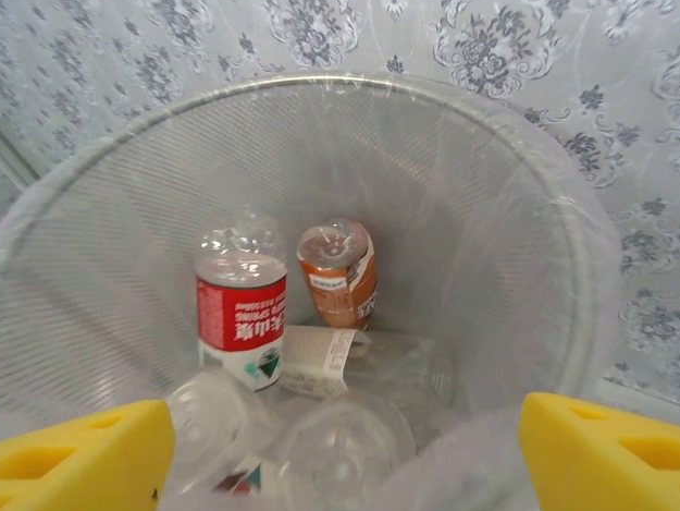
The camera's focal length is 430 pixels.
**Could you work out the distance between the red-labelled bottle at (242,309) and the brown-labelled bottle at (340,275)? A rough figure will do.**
It's about 8 centimetres.

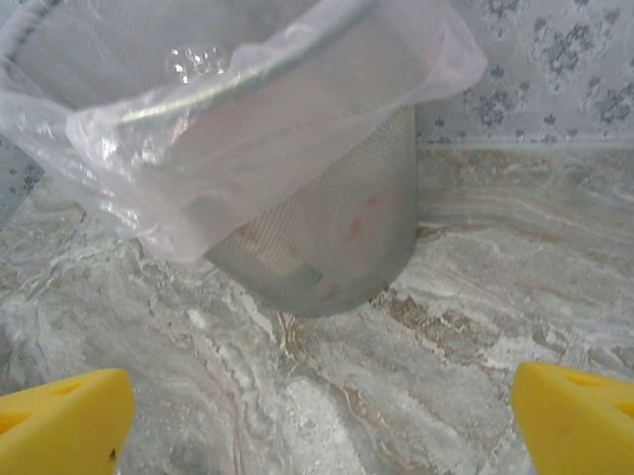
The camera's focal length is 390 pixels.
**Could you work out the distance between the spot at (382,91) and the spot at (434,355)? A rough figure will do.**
It's about 24 centimetres.

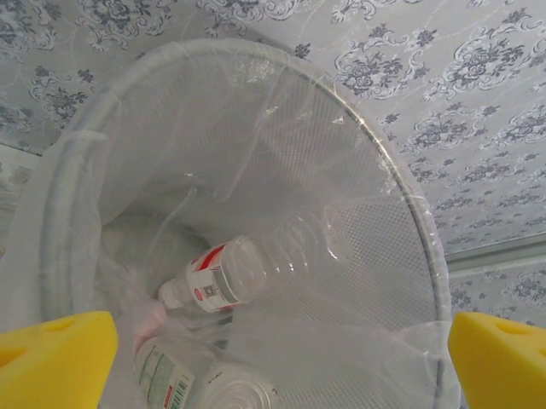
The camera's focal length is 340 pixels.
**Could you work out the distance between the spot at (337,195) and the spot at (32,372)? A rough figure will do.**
It's about 26 centimetres.

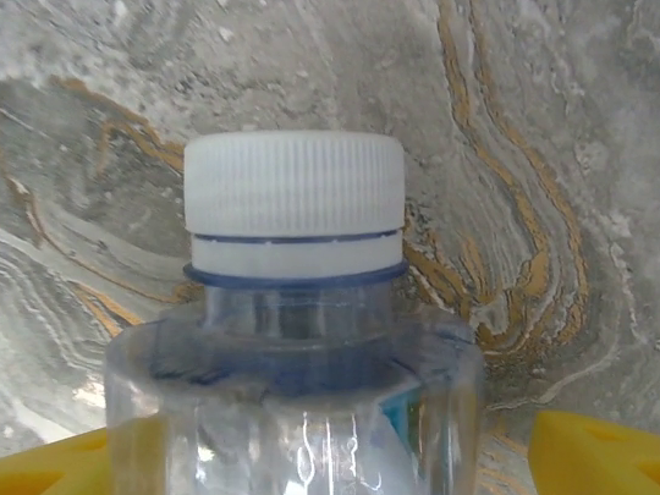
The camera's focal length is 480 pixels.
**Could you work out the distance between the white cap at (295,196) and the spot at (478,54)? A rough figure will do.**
It's about 5 centimetres.

